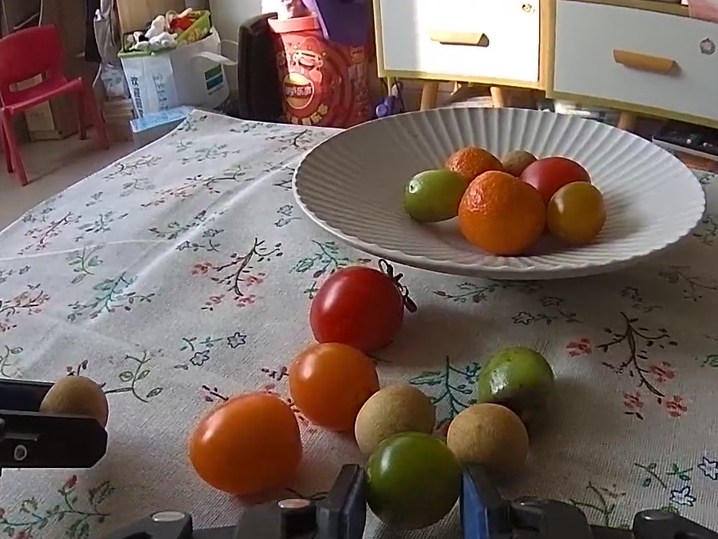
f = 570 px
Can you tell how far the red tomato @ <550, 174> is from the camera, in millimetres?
273 millimetres

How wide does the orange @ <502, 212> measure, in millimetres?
39 millimetres

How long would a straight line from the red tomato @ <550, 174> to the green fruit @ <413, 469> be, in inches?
7.6 inches

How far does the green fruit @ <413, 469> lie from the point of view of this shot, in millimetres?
135 millimetres

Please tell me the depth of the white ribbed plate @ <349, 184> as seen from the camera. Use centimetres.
28.9 centimetres

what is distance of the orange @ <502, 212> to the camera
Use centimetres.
24.8 centimetres

